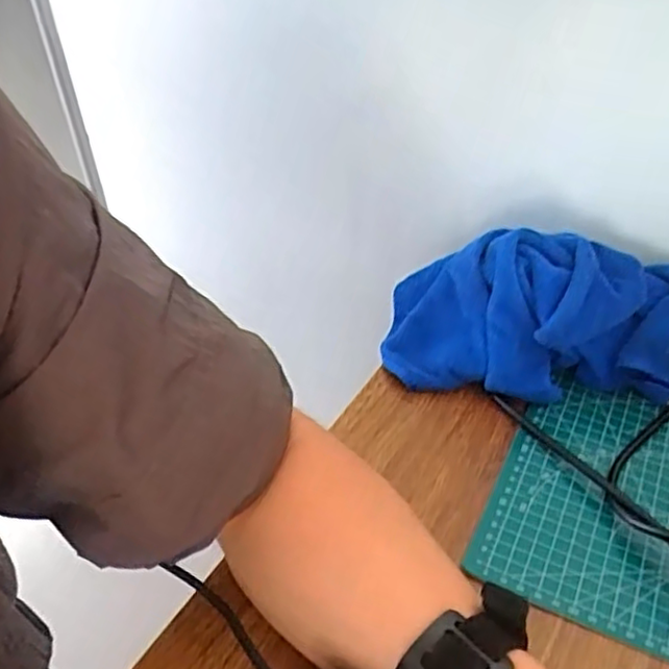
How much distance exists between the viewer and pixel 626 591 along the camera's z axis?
37.3cm

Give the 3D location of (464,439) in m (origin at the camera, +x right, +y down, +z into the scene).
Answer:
(0.086, 0.070, 0.458)

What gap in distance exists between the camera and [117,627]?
2.939ft

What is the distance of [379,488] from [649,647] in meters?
0.168

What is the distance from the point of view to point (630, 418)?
0.477 m

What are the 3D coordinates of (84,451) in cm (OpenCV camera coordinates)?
(-9.0, 4.3, 25.2)

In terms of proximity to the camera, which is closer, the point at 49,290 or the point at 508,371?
the point at 49,290

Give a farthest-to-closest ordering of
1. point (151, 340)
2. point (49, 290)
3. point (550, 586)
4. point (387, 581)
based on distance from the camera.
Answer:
point (550, 586)
point (387, 581)
point (151, 340)
point (49, 290)

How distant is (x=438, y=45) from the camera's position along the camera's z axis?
0.547 meters

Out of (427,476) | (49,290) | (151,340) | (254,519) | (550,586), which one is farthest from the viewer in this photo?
(427,476)

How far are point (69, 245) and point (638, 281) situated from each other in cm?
38.1

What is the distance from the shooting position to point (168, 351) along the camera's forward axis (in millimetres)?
270

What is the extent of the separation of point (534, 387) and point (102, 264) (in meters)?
0.310

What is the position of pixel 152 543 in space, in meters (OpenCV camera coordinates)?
(-0.077, 0.089, 0.291)

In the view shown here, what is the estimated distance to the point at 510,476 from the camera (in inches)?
17.09

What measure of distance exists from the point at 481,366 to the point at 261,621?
23.4 centimetres

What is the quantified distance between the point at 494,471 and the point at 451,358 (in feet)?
0.289

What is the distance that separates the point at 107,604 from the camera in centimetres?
90.5

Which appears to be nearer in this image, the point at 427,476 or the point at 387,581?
the point at 387,581

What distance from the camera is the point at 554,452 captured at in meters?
0.448

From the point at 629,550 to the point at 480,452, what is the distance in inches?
4.14

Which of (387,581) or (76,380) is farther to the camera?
(387,581)

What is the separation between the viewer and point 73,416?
244 millimetres
